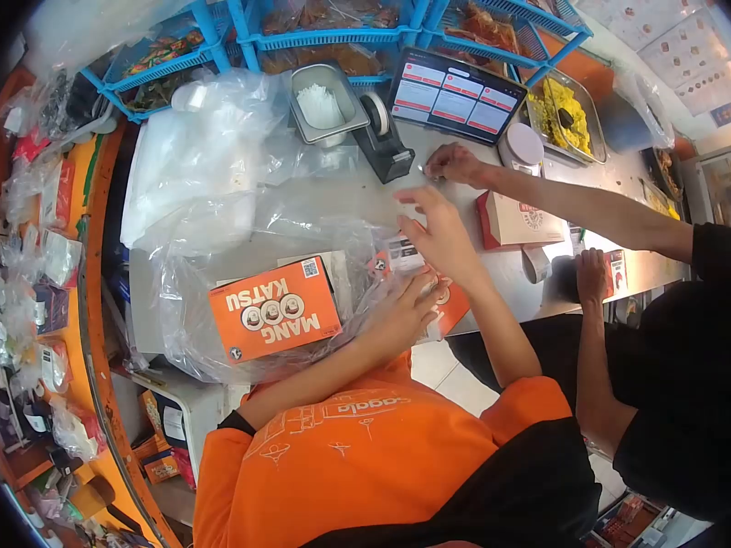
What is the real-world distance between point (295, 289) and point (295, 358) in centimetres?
9.4

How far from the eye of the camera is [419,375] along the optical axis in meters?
1.337

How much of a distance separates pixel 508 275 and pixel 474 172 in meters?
0.224

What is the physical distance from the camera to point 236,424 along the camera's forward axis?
30.0cm

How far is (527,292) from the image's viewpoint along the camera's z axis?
1.675 feet

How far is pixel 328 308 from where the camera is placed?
14.52 inches

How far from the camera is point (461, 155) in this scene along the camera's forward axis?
42.2cm

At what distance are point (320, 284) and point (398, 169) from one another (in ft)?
0.783

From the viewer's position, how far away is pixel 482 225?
0.507 metres

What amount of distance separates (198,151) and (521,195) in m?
0.544

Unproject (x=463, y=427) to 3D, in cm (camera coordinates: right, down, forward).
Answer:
(9.1, 14.4, 22.3)

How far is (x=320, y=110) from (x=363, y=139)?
103 mm

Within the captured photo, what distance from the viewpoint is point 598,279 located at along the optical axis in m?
0.430

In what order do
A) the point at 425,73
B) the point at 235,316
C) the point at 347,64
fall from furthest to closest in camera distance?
the point at 347,64 > the point at 425,73 > the point at 235,316

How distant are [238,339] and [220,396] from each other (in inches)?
34.51

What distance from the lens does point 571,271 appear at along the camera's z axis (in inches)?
20.86

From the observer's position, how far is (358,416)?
252 millimetres

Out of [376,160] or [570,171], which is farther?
[570,171]

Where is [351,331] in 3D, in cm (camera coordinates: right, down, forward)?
(-1.8, 7.7, 37.0)

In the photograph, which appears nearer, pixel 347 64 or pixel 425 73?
pixel 425 73

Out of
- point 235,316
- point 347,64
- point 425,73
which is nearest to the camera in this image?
point 235,316

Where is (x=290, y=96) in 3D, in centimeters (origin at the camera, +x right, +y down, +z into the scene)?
(-13.0, -29.7, 39.3)
